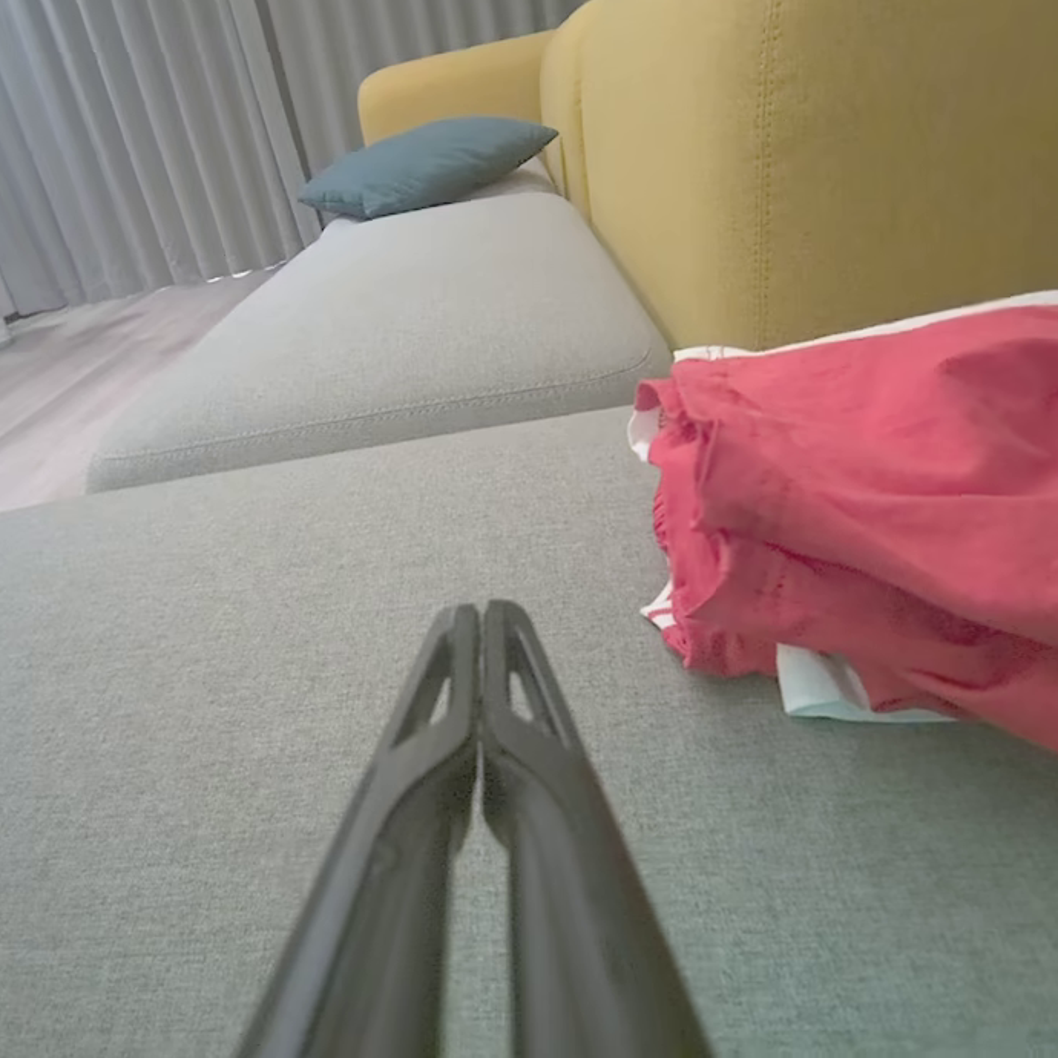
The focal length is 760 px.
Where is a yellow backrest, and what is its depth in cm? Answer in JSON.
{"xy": [876, 132], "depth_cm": 46.5}
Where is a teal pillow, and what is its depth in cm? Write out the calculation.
Position in the image: (427, 166)
Endpoints: (313, 206), (544, 126)
Apparent size = sqrt((544 - 313)^2 + (206 - 126)^2) = 244 px
Real size ≈ 55.6 cm
Distance from the camera = focal length * real size / apparent size = 760 * 55.6 / 244 = 173.2 cm
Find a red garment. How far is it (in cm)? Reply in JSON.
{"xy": [971, 503], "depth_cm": 16.7}
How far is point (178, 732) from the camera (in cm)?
25.5
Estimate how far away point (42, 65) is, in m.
3.289
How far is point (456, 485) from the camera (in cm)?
37.6
